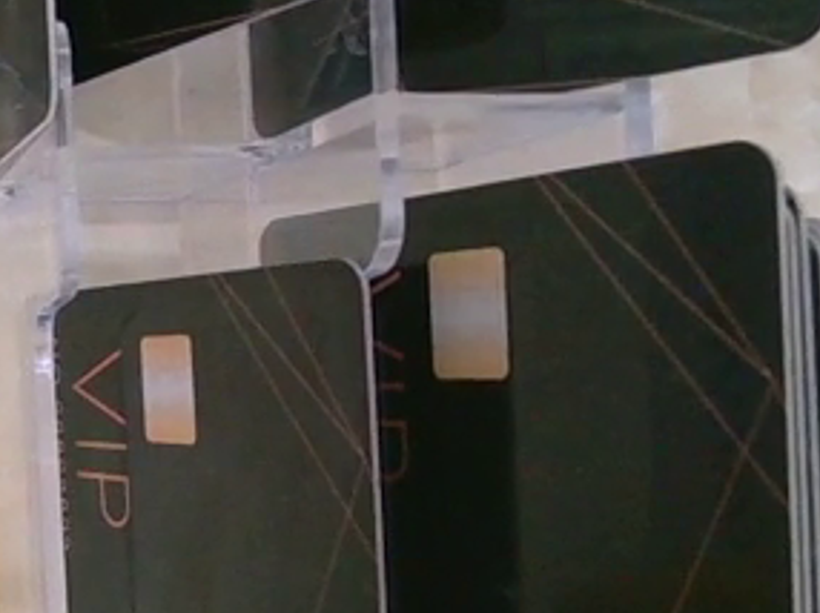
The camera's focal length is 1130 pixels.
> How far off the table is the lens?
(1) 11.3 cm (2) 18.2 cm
2
